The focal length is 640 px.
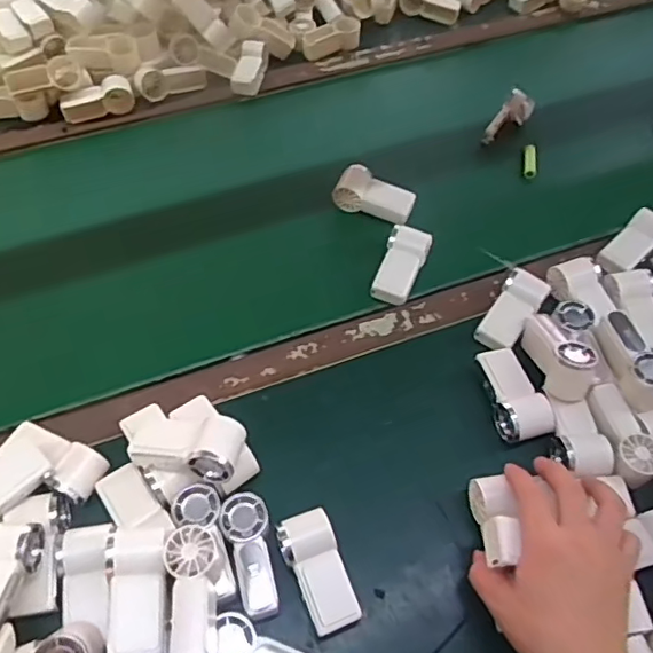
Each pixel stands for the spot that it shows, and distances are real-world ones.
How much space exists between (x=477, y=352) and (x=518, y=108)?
1.158 feet

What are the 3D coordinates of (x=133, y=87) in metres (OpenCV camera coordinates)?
(-0.248, -0.307, 0.824)

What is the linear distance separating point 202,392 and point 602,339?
0.38 m

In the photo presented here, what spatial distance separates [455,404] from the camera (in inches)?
24.33

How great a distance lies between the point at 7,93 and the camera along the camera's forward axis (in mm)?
784

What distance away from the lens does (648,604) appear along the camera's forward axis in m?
0.51

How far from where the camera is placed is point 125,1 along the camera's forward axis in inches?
32.08

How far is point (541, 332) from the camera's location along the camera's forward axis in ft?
2.05

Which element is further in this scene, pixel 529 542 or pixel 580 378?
pixel 580 378

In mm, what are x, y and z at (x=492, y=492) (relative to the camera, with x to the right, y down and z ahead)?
(140, 140, 542)

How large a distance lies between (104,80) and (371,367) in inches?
20.31

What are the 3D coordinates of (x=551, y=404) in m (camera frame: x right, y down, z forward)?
(0.209, 0.073, 0.594)

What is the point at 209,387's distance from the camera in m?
0.61

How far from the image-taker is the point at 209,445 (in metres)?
0.51

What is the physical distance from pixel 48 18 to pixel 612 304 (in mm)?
757

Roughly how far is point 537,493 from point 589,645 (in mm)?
119

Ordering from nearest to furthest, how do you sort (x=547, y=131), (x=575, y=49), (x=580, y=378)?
(x=580, y=378), (x=575, y=49), (x=547, y=131)

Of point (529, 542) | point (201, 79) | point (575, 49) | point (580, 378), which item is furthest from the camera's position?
point (575, 49)

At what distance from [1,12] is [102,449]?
588mm

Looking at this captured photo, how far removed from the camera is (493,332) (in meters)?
0.63

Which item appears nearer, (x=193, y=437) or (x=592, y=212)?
(x=193, y=437)

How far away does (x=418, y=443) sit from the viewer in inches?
23.79

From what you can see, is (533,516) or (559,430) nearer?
(533,516)
